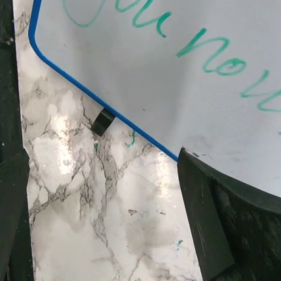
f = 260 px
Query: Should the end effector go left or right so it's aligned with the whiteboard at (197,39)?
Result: Right
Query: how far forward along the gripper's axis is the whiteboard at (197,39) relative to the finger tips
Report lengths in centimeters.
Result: 5.0 centimeters
